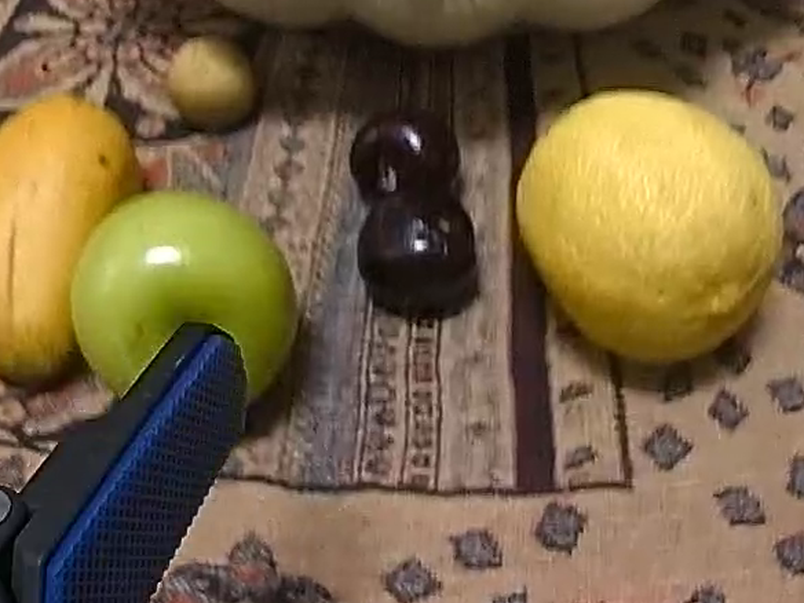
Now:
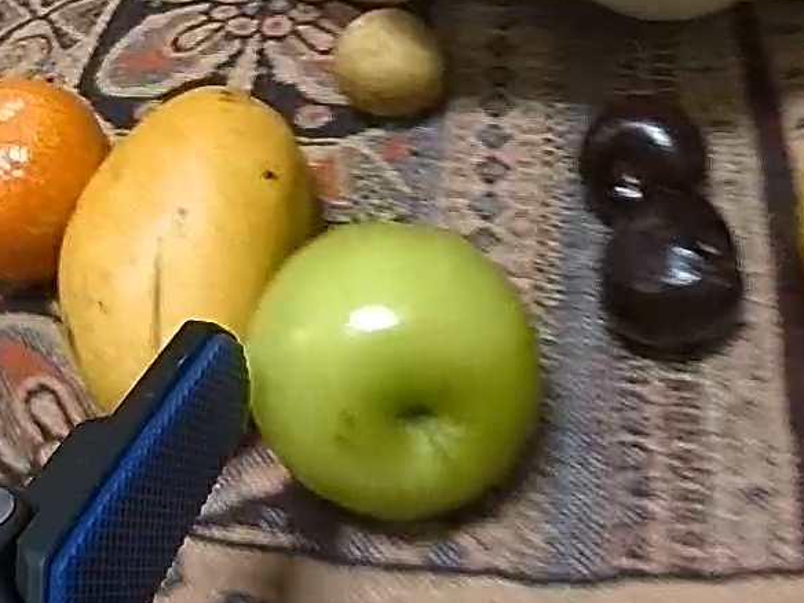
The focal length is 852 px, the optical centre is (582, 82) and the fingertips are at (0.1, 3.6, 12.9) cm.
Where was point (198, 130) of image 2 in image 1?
[51, 125]
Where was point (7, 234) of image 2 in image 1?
out of view
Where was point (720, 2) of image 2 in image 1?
[478, 32]
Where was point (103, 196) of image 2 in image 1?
out of view
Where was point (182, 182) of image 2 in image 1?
[36, 164]
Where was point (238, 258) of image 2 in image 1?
[72, 222]
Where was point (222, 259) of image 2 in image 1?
[60, 223]
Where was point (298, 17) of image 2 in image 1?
[145, 45]
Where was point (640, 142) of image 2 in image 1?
[397, 142]
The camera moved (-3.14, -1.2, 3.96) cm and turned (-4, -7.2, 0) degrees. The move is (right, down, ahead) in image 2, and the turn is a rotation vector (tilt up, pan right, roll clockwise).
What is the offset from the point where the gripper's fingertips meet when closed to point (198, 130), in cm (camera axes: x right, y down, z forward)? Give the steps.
Same point in image 1: (51, 125)
Lens distortion: large, but it has little effect on this depth
With the camera's turn undone = (51, 125) rotated by (4, 7.2, 0) degrees = (190, 65)
Disparity in y = 65 - 130 = -65 px
Pixels from centre = 65 - 82 = -17 px
Depth = (focal length * move down - pixels from centre * move ahead) / disparity = (852 * (-1.2) - (-17) * 3.96) / (-65) = (-1022.4 - (-67.32)) / (-65) = -955.08 / (-65) = 14.7 cm
Right of the camera ≈ -7.1 cm
Down from the camera ≈ 0.9 cm
From the fingertips = (right, down, depth) - fingertips = (-7.1, 0.9, 14.7) - (0.1, 3.6, 12.9) = (-7.2, -2.7, 1.8) cm
Would the fingertips close on that exact spot? no
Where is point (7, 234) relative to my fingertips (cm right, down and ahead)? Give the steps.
Same point in image 1: out of view, so can't triangulate
Depth by eye ≈ 14.5 cm
Right of the camera ≈ -11.9 cm
Down from the camera ≈ 3.2 cm
From the fingertips = (right, down, depth) - fingertips = (-11.9, 3.2, 14.5) - (0.1, 3.6, 12.9) = (-12.0, -0.4, 1.6) cm
Would the fingertips close on that exact spot? no
